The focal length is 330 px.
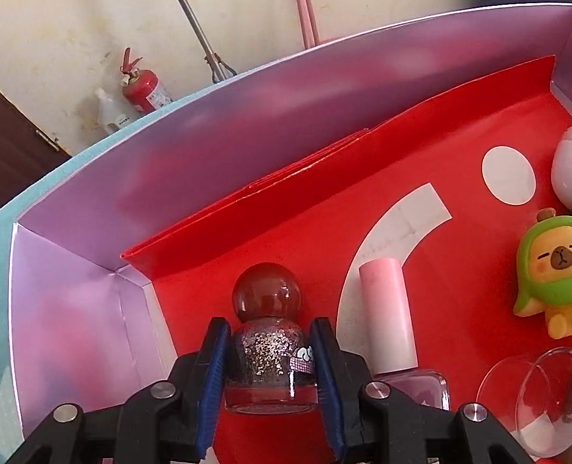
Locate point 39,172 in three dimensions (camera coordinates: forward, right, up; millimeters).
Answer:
(900, -857, 219)

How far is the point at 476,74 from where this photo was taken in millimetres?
124

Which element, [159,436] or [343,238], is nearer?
[159,436]

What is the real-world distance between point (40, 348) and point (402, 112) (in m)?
0.166

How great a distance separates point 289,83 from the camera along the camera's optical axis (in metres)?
0.101

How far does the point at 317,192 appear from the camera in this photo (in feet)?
0.452

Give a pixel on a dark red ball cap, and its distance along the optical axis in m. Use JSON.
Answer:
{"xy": [267, 292], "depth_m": 0.112}

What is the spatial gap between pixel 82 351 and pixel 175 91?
3.897 feet

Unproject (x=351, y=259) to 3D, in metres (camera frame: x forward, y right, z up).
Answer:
(0.134, 0.027, -0.011)

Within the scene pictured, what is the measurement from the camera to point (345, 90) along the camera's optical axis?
0.365 feet

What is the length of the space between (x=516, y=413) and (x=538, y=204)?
9.7 cm

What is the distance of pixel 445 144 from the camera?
0.142 m

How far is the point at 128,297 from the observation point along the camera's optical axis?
147 millimetres

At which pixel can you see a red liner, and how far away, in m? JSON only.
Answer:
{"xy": [302, 202], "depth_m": 0.138}

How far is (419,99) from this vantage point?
0.413ft

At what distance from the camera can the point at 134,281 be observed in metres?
0.149

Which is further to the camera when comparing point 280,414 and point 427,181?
point 427,181

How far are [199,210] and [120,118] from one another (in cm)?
109.0

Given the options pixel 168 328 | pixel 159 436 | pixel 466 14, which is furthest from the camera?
pixel 168 328
